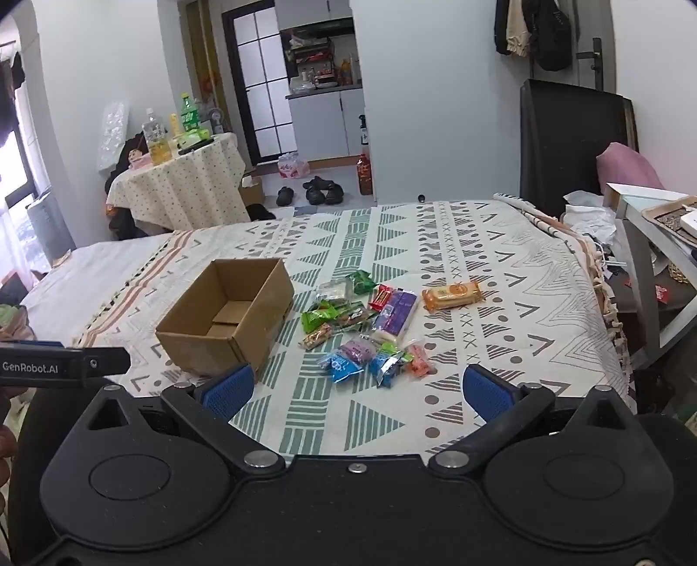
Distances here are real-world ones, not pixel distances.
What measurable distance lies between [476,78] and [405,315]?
4.892ft

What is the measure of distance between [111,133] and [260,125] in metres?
1.993

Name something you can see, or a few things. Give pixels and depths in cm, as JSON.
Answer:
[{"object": "snacks", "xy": [396, 315], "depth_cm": 48.1}]

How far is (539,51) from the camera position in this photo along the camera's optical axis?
888 mm

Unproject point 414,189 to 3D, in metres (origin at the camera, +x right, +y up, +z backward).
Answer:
(0.329, 0.552, -1.789)

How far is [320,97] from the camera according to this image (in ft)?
8.147

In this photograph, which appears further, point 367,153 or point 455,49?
point 367,153

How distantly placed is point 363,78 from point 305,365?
61.81 inches

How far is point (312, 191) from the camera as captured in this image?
7.038 feet

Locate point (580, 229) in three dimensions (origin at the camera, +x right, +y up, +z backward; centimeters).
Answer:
(52.5, 13.3, -62.5)

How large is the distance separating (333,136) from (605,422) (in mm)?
2993

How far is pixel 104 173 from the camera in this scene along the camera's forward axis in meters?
1.410

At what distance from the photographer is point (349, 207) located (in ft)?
6.711

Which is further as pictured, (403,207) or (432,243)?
(403,207)

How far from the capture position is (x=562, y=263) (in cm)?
49.9

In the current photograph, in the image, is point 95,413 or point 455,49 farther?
point 455,49

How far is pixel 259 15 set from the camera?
2.352 m

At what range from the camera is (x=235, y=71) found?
273.2 centimetres
